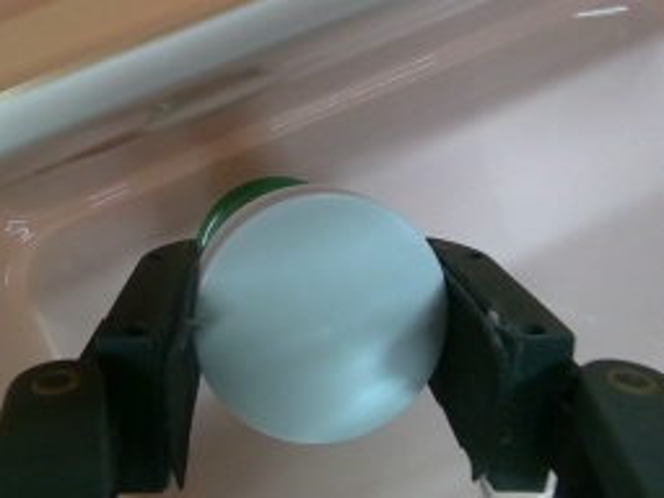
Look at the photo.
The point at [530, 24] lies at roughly 6.6 inches from the camera.
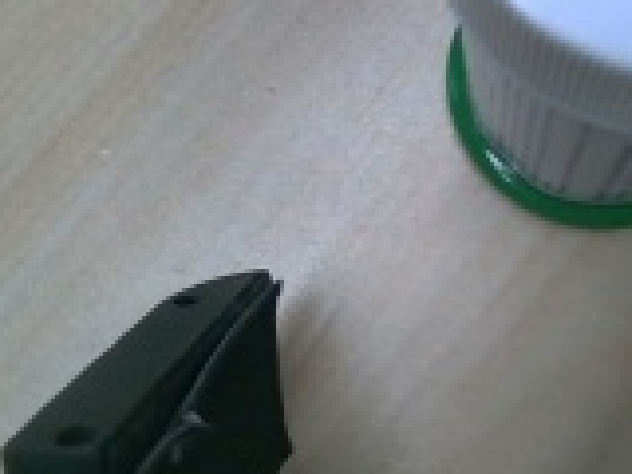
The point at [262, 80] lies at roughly 4.7 inches from the camera.
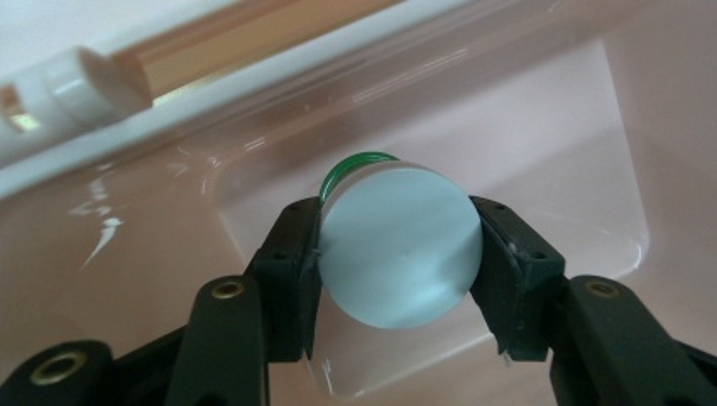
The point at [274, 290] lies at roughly 2.9 inches from the camera.
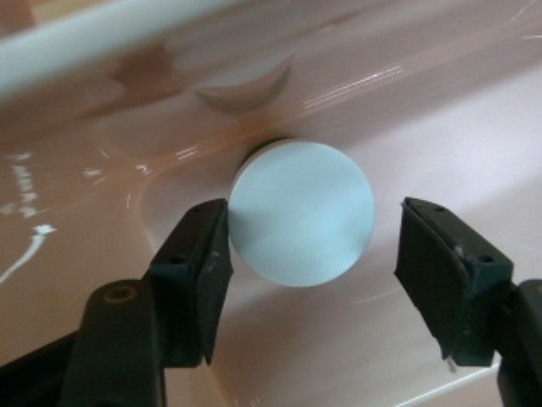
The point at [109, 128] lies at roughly 5.6 inches from the camera.
